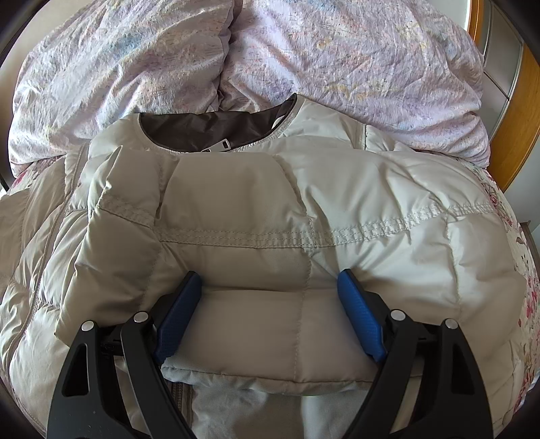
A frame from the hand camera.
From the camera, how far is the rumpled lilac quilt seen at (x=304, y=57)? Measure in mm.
201 millimetres
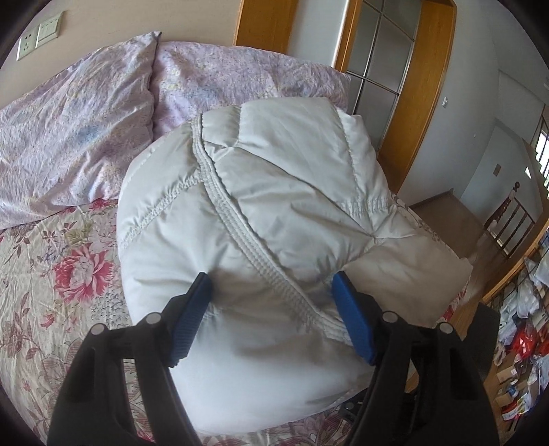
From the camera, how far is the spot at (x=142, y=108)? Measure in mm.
315 millimetres
